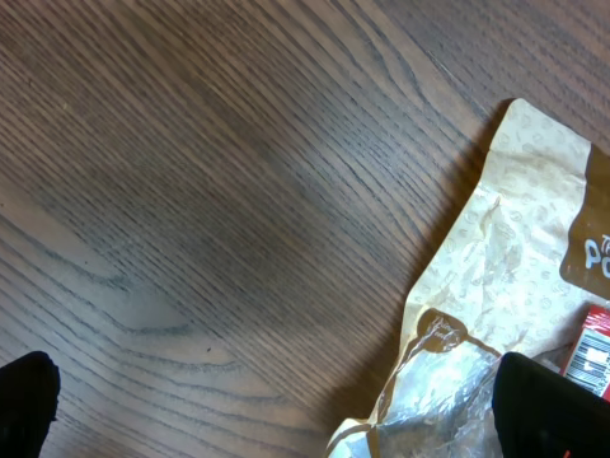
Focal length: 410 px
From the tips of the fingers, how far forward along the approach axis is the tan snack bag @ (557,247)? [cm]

7.8 cm

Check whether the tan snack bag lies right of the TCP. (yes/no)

yes

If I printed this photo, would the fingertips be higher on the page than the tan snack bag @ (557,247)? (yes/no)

no

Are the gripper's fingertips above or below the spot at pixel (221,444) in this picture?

above

